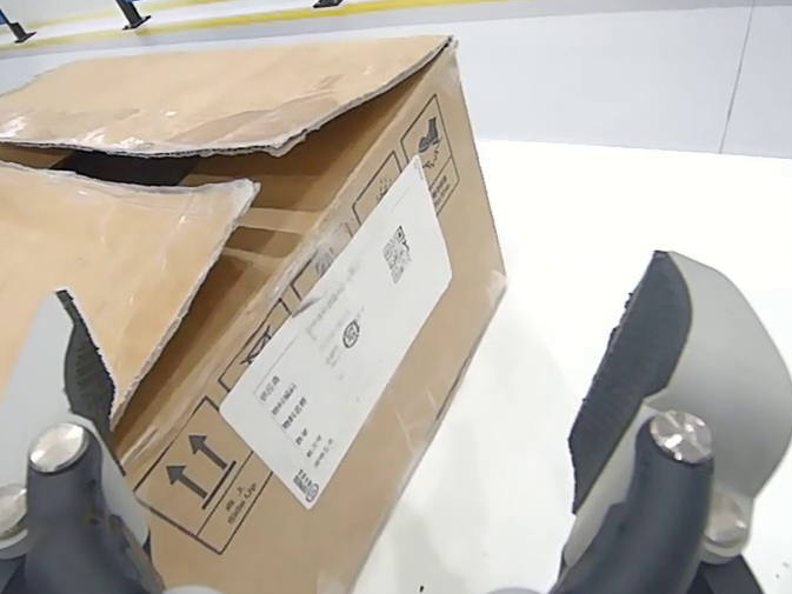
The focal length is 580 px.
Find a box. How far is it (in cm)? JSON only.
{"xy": [278, 209], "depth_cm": 20.1}
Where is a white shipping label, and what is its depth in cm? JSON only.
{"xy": [308, 391], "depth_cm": 20.1}
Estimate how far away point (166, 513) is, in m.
0.161
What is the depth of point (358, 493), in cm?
24.2
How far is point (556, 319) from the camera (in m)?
0.326
